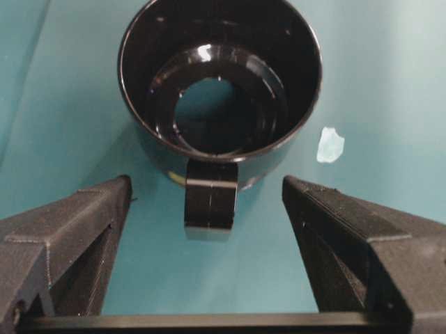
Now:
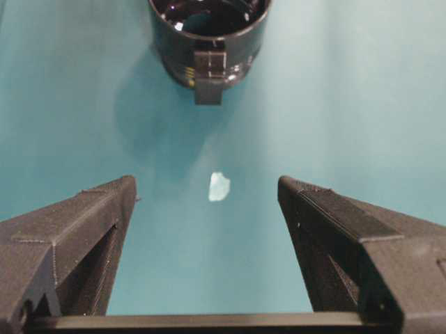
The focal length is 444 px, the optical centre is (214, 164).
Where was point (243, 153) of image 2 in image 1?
[363, 108]
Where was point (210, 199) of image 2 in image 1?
[319, 159]
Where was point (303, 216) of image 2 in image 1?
on the gripper
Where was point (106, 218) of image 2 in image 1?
on the gripper
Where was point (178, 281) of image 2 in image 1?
[270, 256]
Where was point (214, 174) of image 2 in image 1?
[325, 129]
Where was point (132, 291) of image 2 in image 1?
[210, 262]
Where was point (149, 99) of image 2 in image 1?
hidden
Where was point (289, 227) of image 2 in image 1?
on the gripper
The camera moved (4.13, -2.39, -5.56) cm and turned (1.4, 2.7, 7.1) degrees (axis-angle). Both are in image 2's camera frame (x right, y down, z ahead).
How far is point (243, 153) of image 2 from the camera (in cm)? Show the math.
Match in image 1: (363, 108)
Lens distortion: small
Corrected for the turn = (363, 108) rotated by (-1.4, -2.7, -7.1) degrees = (332, 103)
Shift in x = 332 − 243 = 89 px
Pixels from centre = 332 − 214 = 118 px
Depth = (focal length × move right − pixels from centre × move ahead) ÷ shift = (444 × 4.13 − 118 × (-5.56)) ÷ 89 = (1833.72 − (-656.08)) ÷ 89 = 2489.8 ÷ 89 = 28.0 cm
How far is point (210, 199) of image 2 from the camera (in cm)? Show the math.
Match in image 1: (319, 159)
Lens distortion: small
Corrected for the turn = (319, 159) rotated by (-1.4, -2.7, -7.1) degrees = (296, 158)
Shift in x = 296 − 210 = 86 px
Pixels from centre = 296 − 214 = 82 px
Depth = (focal length × move right − pixels from centre × move ahead) ÷ shift = (444 × 4.13 − 82 × (-5.56)) ÷ 86 = (1833.72 − (-455.92)) ÷ 86 = 2289.64 ÷ 86 = 26.6 cm
